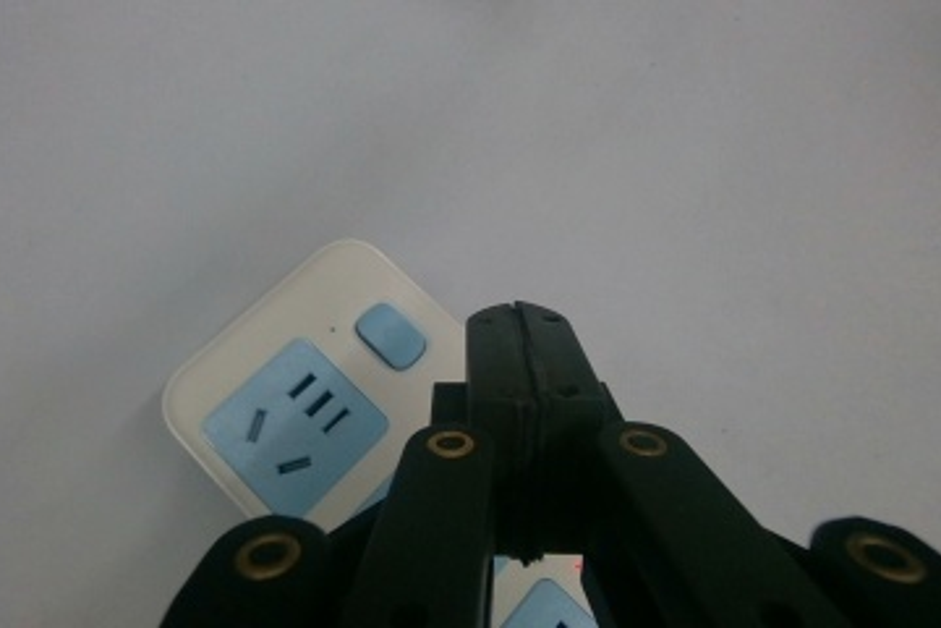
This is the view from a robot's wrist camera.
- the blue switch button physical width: 0.012 m
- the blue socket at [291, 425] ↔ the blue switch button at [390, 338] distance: 0.033 m
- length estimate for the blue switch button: 0.019 m
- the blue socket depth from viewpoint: 0.139 m
